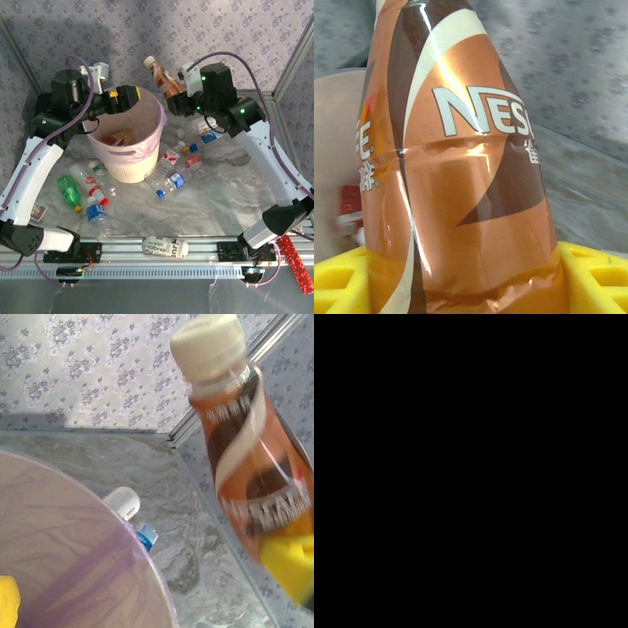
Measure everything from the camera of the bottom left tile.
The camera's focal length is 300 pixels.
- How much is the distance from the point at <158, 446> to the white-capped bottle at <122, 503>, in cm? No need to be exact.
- My estimate is 33 centimetres.
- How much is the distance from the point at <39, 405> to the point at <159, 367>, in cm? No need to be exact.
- My estimate is 28 centimetres.
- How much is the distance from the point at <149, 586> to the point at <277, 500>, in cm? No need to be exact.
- My estimate is 12 centimetres.
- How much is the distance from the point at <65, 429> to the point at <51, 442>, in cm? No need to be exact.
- My estimate is 7 centimetres.
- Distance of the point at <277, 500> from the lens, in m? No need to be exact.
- Somewhere near 0.16 metres.
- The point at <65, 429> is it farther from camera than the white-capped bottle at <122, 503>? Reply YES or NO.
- YES
